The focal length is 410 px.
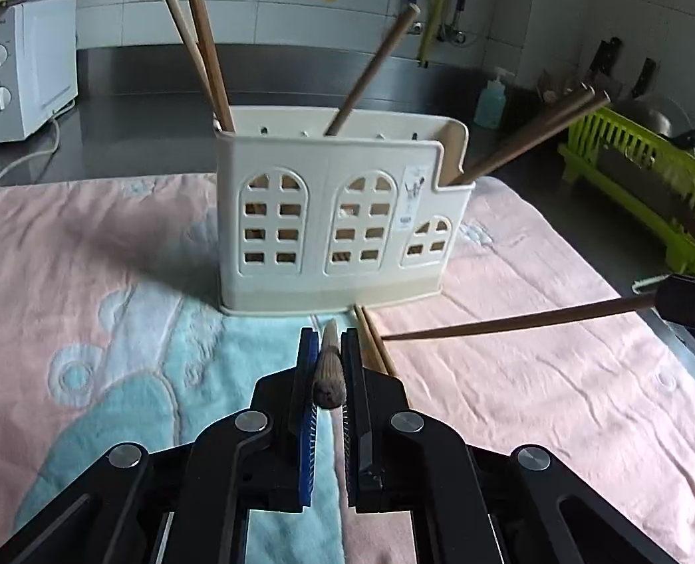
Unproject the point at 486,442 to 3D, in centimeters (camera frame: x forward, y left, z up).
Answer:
(24.7, -9.2, -10.8)

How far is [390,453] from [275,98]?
0.945 meters

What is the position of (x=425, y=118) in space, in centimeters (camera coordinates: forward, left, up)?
(31.1, -6.5, 13.2)

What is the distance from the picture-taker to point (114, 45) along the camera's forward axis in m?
0.736

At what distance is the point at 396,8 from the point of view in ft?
2.880

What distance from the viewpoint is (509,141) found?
276mm

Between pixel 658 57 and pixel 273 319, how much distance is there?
1.064 metres

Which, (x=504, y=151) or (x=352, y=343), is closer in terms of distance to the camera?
(x=352, y=343)

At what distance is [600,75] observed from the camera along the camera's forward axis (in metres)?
0.866

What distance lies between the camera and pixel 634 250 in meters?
0.546

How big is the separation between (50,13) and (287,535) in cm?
85.9

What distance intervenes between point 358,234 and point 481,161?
0.111 m

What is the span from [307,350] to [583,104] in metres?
0.258

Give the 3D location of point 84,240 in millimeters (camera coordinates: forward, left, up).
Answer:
(339, 256, 34)

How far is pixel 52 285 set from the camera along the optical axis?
11.22 inches

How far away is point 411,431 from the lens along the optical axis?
7.9 cm

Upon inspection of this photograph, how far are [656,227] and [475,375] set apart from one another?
505 mm

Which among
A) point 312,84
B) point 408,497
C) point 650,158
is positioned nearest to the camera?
point 408,497

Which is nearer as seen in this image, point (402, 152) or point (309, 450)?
point (309, 450)

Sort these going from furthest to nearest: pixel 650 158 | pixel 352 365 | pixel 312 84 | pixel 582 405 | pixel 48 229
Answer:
pixel 312 84 > pixel 650 158 > pixel 48 229 > pixel 582 405 > pixel 352 365

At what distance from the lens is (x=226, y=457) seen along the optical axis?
0.235 ft

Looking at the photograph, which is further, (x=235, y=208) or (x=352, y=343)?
(x=235, y=208)

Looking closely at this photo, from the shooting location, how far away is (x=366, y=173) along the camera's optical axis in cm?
25.6
